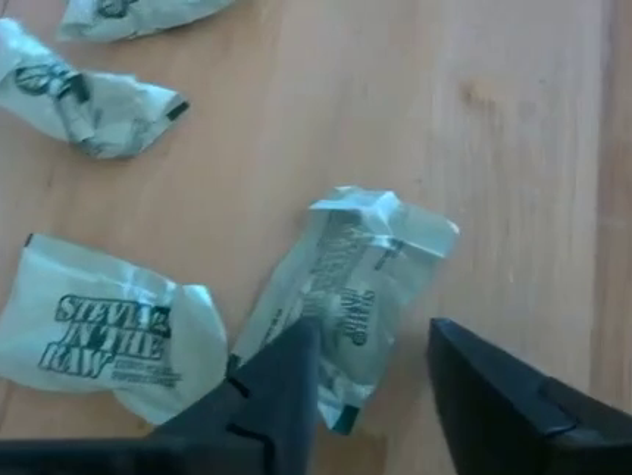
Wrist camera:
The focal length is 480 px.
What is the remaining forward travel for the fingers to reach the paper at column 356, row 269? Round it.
1 centimeter
